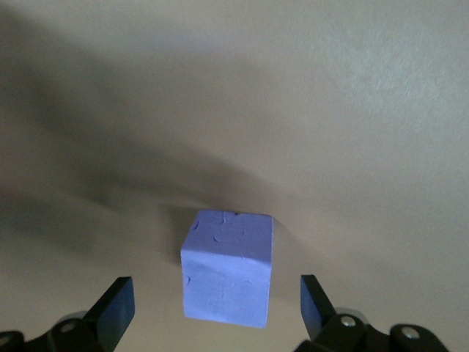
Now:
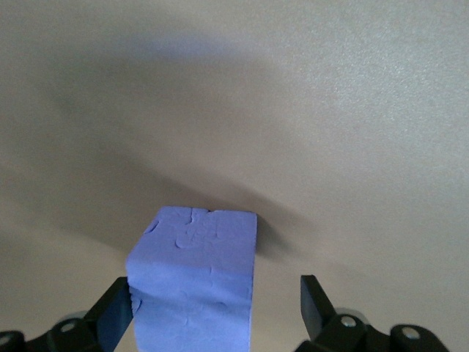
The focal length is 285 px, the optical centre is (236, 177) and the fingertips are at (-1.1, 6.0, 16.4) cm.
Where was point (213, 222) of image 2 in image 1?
[240, 223]
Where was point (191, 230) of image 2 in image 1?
[224, 229]
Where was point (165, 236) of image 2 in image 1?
[205, 232]
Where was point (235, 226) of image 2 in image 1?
[257, 226]
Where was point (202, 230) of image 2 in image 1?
[232, 229]
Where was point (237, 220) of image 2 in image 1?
[257, 221]
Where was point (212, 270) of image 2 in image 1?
[243, 257]
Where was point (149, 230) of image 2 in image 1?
[193, 228]
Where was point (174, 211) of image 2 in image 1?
[210, 214]
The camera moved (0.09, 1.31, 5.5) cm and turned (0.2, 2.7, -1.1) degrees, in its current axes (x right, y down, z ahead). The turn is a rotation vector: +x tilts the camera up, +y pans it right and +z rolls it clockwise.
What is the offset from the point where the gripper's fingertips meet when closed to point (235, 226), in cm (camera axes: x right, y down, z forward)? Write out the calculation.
Same point in image 1: (257, 226)
Lens distortion: small
Corrected for the turn = (257, 226) rotated by (-0.2, -2.7, 1.1) degrees = (243, 227)
Parallax in x = 243 − 235 = 8 px, too small to triangulate
Depth ≈ 15.9 cm
Right of the camera = (x − centre x) × depth / focal length = (235 − 236) × 15.9 / 285 = -0.1 cm
Down from the camera = (y − centre y) × depth / focal length = (226 − 177) × 15.9 / 285 = 2.7 cm
Offset = (right, down, depth) − fingertips = (-0.1, 2.7, 15.9) − (-1.1, 6.0, 16.4) = (1.0, -3.3, -0.5) cm
Would the fingertips close on that exact spot? no
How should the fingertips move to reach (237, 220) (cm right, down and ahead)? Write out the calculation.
Same point in image 1: (257, 221)
Lens distortion: small
Corrected for the turn = (257, 221) rotated by (-0.2, -2.7, 1.1) degrees = (243, 222)
Parallax in x = 243 − 237 = 6 px, too small to triangulate
Depth ≈ 16.5 cm
Right of the camera = (x − centre x) × depth / focal length = (237 − 236) × 16.5 / 285 = 0.1 cm
Down from the camera = (y − centre y) × depth / focal length = (220 − 177) × 16.5 / 285 = 2.5 cm
Offset = (right, down, depth) − fingertips = (0.1, 2.5, 16.5) − (-1.1, 6.0, 16.4) = (1.2, -3.5, 0.1) cm
Would the fingertips close on that exact spot? no
